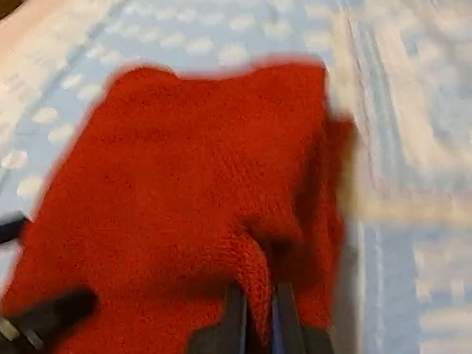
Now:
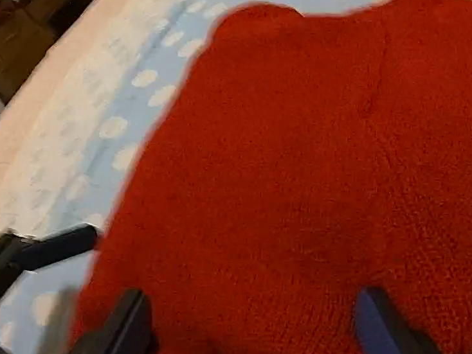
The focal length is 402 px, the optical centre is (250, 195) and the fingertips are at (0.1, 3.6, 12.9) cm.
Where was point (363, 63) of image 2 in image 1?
[225, 121]
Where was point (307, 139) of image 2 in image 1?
[178, 180]
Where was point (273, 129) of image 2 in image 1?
[153, 171]
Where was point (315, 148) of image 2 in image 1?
[184, 187]
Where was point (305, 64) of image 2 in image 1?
[180, 119]
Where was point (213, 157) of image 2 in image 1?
[105, 192]
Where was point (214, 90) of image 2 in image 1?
[107, 135]
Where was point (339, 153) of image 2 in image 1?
[202, 192]
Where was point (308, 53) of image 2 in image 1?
[183, 110]
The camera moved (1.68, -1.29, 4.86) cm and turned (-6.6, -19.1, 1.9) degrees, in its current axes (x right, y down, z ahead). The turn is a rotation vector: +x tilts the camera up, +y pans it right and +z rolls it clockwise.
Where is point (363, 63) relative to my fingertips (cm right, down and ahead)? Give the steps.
In image 1: (225, 121)
Lens distortion: too large to triangulate
Depth ≈ 17.7 cm
Right of the camera ≈ 5.3 cm
Down from the camera ≈ -6.2 cm
Offset = (right, down, depth) - fingertips = (5.3, -6.2, 17.7) - (0.1, 3.6, 12.9) = (5.2, -9.8, 4.8) cm
If I closed now, would that point be between the fingertips? no
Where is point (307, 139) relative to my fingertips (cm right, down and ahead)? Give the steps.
In image 1: (178, 180)
Lens distortion: small
Without the rotation = (178, 180) rotated by (6.6, 19.1, -1.9) degrees = (312, 133)
Disparity in y = 133 - 139 = -6 px, too small to triangulate
Depth ≈ 16.5 cm
Right of the camera = (x - centre x) × depth / focal length = (307 - 250) × 16.5 / 402 = 2.3 cm
Down from the camera = (y - centre y) × depth / focal length = (139 - 195) × 16.5 / 402 = -2.3 cm
Offset = (right, down, depth) - fingertips = (2.3, -2.3, 16.5) - (0.1, 3.6, 12.9) = (2.2, -5.9, 3.6) cm
If I closed now, would that point be between the fingertips? no
